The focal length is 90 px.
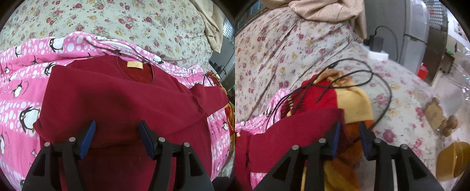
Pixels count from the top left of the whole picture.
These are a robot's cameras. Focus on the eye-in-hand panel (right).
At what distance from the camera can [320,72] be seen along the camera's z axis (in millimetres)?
230

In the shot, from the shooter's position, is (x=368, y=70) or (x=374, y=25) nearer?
(x=368, y=70)

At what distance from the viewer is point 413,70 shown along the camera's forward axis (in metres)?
0.627

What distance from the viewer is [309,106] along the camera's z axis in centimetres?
16.3

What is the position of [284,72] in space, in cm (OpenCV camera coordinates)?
(-23.3, -10.0, 25.2)

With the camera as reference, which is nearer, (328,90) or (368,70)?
(328,90)

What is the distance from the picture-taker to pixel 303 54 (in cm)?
27.0

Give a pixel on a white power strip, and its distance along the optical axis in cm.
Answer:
(378, 56), 28.8 cm

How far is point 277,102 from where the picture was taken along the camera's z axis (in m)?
0.234

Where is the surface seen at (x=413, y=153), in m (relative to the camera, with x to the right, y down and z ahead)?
(0.058, 0.047, 0.054)

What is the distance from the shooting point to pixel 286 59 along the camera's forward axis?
0.806ft

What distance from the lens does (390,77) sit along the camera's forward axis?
20.7 cm

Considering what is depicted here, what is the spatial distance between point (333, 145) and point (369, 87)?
5.44 inches

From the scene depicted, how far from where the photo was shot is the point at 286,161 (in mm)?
47

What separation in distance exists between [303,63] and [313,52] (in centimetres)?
5.6

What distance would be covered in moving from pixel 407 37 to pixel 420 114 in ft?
1.621

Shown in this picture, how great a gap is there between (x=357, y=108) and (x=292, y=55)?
0.995 feet

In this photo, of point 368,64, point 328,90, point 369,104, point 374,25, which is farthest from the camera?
point 374,25
